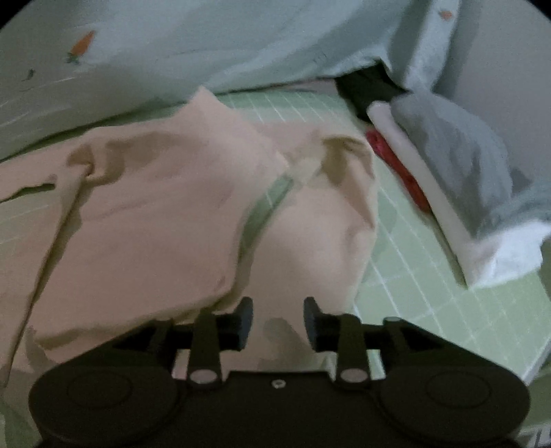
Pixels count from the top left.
Of the point at (180, 169) and the point at (132, 93), the more distant from the viewpoint is the point at (132, 93).
The camera is separated from the point at (56, 201) by 233 mm.
Ranking the point at (475, 260) and the point at (412, 192) by depth, the farther comes out as the point at (412, 192).
Relative to the camera, the point at (252, 353) sits at a depth of 170 mm.
In this image, the depth of the point at (360, 244) is roughly 234 mm.
The Euclidean distance from the point at (132, 93) to the point at (412, 192) measures 471 mm.
The straight-line distance between the point at (56, 201) and the point at (180, 169) is 172 mm.
